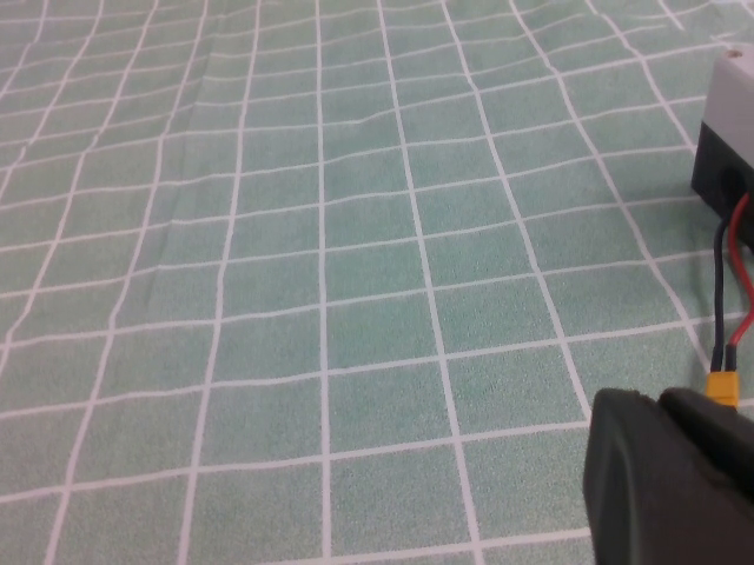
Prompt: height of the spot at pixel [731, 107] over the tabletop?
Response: 5.0 centimetres.

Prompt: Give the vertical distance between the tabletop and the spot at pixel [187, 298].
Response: 0.0 centimetres.

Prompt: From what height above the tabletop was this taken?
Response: 22.1 centimetres.

